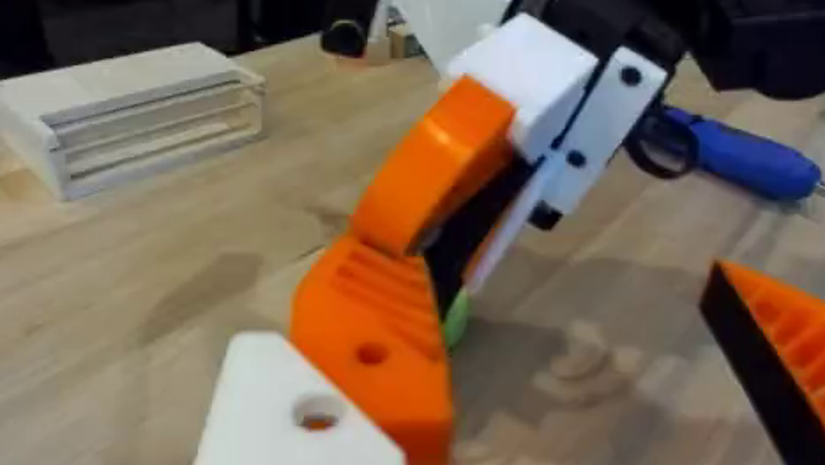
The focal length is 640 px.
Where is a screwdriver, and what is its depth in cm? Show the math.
Pixel: (749, 160)
Edge pixels: (740, 185), (760, 136)
Apparent size = sqrt((760 - 740)**2 + (185 - 136)**2) = 53 px
True size ~ 4.7 cm
Depth = focal length * true size / apparent size = 640 * 4.7 / 53 = 56.8 cm
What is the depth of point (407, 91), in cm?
68.9
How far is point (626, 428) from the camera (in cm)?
35.8
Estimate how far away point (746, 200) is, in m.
0.572
